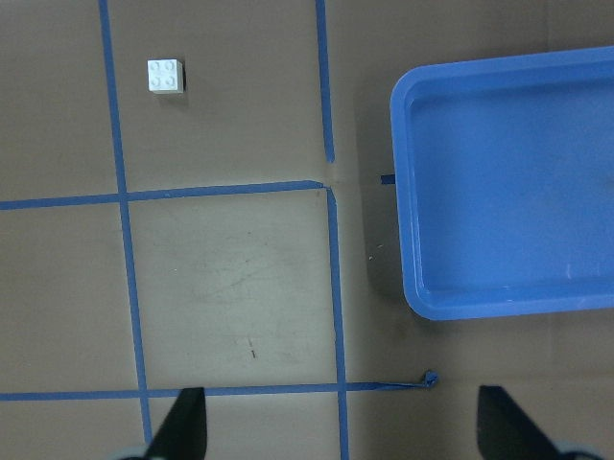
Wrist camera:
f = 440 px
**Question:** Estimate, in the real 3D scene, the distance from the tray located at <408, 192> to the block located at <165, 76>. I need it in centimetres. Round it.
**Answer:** 29 centimetres

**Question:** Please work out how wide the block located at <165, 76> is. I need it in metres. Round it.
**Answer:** 0.04 metres

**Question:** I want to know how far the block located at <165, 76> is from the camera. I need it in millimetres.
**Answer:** 484 millimetres

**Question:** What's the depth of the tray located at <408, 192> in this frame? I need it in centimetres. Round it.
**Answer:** 46 centimetres

